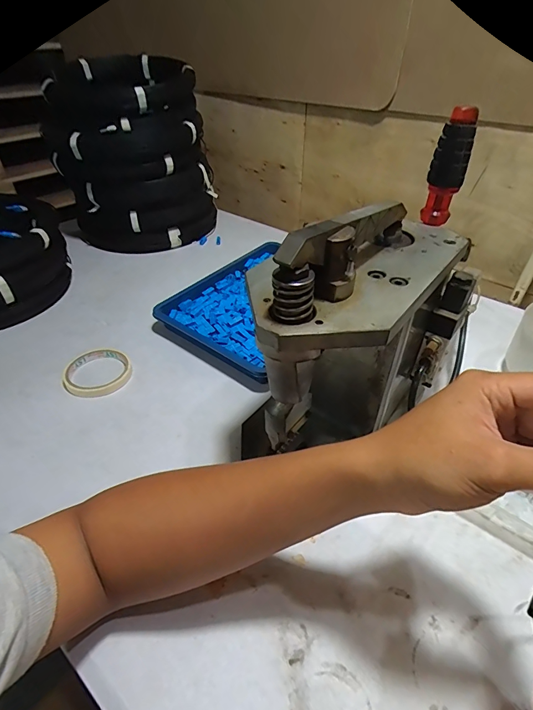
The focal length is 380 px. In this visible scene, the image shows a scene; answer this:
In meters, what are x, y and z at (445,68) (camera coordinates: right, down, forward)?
(0.301, -0.482, 0.639)

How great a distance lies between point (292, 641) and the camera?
0.31 meters

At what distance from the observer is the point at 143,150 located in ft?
2.26

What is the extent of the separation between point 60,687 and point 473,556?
458 millimetres

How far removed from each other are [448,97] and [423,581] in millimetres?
745

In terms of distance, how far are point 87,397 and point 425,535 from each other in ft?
1.43

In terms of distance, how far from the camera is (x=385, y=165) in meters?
0.80

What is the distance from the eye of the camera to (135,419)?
481 mm

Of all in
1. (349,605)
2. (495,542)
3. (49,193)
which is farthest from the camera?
(49,193)

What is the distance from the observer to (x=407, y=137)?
2.406 ft

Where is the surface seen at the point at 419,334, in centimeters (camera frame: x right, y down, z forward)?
(16.7, -2.2, 41.6)

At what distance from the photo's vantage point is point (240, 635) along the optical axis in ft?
1.03

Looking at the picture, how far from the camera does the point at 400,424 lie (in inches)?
9.19

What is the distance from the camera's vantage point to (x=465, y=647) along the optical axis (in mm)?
310

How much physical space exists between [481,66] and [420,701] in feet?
2.71

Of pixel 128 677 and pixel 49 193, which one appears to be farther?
pixel 49 193

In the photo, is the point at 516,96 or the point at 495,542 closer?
the point at 495,542

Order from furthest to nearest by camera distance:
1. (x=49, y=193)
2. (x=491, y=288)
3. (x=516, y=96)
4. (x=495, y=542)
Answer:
(x=49, y=193)
(x=491, y=288)
(x=516, y=96)
(x=495, y=542)

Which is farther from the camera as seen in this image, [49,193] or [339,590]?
[49,193]

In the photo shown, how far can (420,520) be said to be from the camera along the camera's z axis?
0.39 metres

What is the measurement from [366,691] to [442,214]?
17.11 inches

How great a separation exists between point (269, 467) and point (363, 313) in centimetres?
13.0

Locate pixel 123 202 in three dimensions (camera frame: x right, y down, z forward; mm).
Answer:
(-266, -283, 704)
